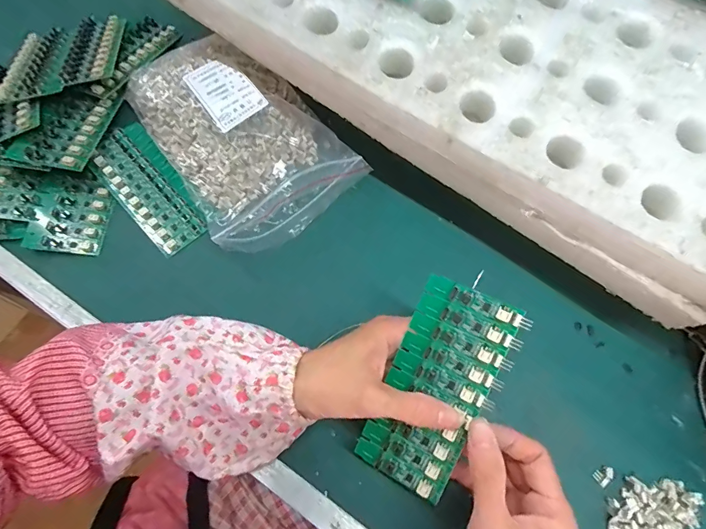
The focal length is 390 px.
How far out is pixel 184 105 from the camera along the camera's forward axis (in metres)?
0.382

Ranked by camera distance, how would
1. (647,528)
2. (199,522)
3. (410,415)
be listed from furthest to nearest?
(199,522) → (647,528) → (410,415)

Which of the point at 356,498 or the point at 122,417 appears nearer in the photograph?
the point at 122,417

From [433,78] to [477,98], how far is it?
36 mm

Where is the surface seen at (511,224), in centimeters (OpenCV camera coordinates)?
(13.3, -3.4, 32.9)

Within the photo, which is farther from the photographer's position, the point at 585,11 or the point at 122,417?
the point at 585,11

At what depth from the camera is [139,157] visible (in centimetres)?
38.4

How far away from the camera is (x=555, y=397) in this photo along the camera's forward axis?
1.079 ft

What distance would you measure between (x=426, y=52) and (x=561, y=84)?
0.337ft

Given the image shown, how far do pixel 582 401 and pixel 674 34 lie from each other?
0.971 feet

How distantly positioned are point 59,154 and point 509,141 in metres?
0.388

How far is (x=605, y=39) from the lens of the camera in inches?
11.72

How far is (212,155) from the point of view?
0.382m

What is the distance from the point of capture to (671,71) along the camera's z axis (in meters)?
0.289

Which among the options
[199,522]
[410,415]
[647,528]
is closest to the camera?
[410,415]

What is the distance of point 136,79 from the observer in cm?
39.6

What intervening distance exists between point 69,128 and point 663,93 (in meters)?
0.501

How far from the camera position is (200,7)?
0.322m

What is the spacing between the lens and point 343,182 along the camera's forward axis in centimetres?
37.1

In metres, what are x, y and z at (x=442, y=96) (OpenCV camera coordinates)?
(0.066, -0.125, 0.290)

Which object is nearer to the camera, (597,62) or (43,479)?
(43,479)

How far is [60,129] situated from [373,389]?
1.225 ft

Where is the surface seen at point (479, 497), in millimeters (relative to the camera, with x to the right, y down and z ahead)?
(73, 135, 227)
